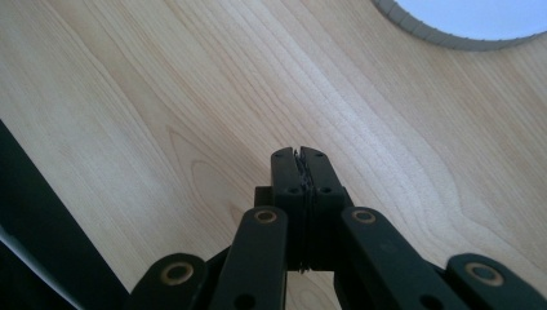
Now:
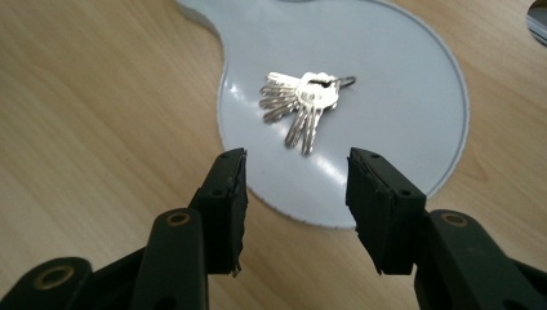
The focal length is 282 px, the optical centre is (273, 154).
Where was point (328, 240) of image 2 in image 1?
[446, 60]
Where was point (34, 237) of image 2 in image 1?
[153, 26]
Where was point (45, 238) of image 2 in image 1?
[164, 29]
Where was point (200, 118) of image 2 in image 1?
out of view
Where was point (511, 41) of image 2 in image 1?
out of view
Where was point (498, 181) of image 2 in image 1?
out of view
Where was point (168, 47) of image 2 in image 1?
out of view
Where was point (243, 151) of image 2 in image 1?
on the gripper
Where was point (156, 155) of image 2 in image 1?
out of view
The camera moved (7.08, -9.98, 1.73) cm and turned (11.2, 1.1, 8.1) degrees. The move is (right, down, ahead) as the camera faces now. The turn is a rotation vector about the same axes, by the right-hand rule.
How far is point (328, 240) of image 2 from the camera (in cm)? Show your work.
In image 1: (446, 60)
Lens distortion: small
Corrected for the turn = (446, 60) rotated by (-11.2, -1.1, -8.1) degrees = (420, 97)
Disparity in y = 97 - 240 = -143 px
Pixels from centre = 97 - 154 = -57 px
Depth = (focal length · move down - pixels from centre · move ahead) / disparity = (282 · (-9.98) - (-57) · 1.73) / (-143) = (-2814.36 - (-98.61)) / (-143) = -2715.75 / (-143) = 19.0 cm
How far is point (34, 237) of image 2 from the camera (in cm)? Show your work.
In image 1: (153, 26)
Lens distortion: small
Corrected for the turn = (153, 26) rotated by (-11.2, -1.1, -8.1) degrees = (142, 104)
Disparity in y = 104 - 237 = -133 px
Pixels from centre = 104 - 154 = -50 px
Depth = (focal length · move down - pixels from centre · move ahead) / disparity = (282 · (-9.98) - (-50) · 1.73) / (-133) = (-2814.36 - (-86.5)) / (-133) = -2727.86 / (-133) = 20.5 cm
